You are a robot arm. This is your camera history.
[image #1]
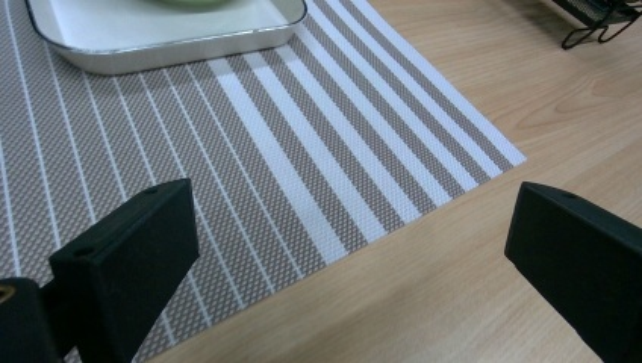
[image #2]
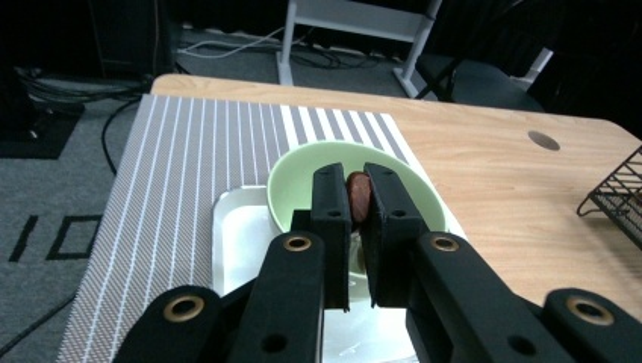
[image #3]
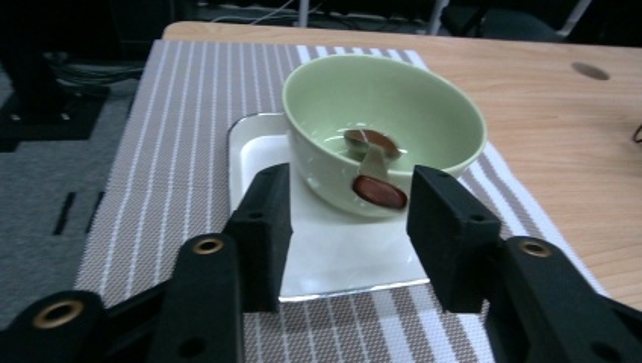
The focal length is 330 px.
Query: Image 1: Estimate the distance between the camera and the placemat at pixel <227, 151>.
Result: 0.16 meters or so.
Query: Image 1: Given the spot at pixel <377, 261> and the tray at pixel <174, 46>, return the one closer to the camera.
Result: Looks like the spot at pixel <377, 261>.
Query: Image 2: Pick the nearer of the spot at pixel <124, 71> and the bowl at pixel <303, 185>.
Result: The bowl at pixel <303, 185> is in front.
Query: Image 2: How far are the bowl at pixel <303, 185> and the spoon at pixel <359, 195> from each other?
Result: They're about 0.16 meters apart.
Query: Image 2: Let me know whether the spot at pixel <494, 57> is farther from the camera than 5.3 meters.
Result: No.
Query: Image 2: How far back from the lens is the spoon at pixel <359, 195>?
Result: Roughly 0.09 meters.
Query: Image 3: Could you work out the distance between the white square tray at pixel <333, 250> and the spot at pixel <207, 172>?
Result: Looks like 0.10 meters.
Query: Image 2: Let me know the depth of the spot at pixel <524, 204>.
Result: Its depth is about 0.37 meters.
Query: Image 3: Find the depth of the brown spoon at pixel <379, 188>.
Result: The brown spoon at pixel <379, 188> sits about 0.15 meters away.
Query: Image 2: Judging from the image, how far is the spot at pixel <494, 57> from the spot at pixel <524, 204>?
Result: Approximately 2.16 meters.
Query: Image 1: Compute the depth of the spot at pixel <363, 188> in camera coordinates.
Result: Looks like 0.17 meters.
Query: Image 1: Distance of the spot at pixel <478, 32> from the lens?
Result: That's 0.29 meters.
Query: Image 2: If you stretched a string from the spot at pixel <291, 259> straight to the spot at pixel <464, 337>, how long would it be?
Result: Around 0.03 meters.
